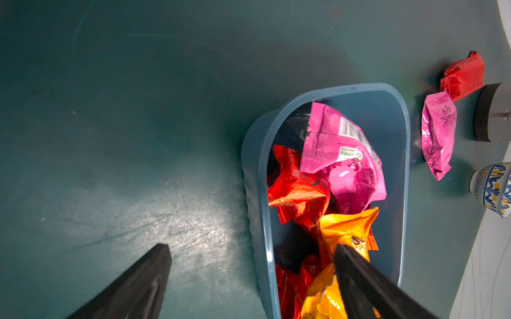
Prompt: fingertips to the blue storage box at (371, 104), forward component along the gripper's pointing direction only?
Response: 10.8 centimetres

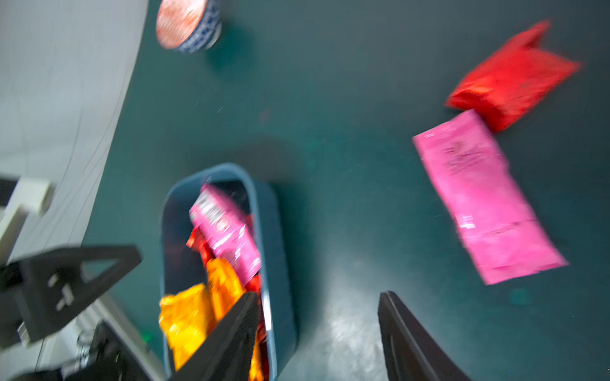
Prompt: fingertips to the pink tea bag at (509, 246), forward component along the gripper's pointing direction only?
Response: 7.4 centimetres

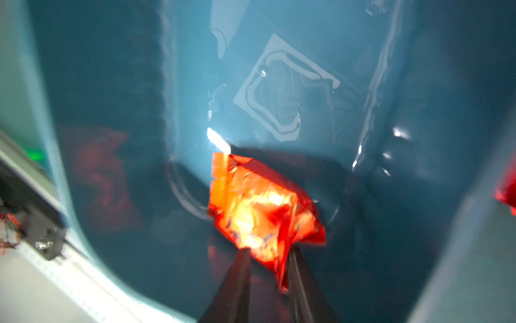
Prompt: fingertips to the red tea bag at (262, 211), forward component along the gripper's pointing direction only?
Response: 1.3 centimetres

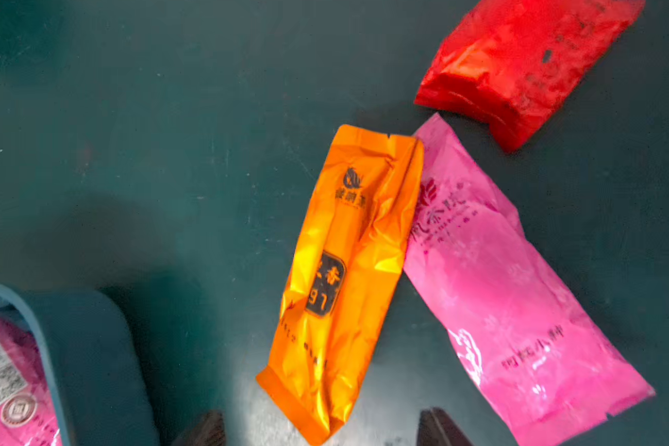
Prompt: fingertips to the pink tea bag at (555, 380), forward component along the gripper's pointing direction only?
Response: 4.1 centimetres

